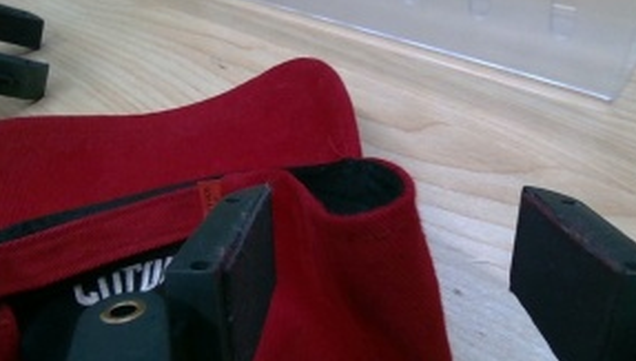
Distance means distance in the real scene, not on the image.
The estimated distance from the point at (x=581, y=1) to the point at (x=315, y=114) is 12cm.
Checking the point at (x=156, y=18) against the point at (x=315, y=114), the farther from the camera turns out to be the point at (x=156, y=18).
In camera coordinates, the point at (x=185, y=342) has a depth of 7cm.
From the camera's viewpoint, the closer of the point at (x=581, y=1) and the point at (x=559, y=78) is the point at (x=581, y=1).
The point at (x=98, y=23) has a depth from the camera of 36cm.
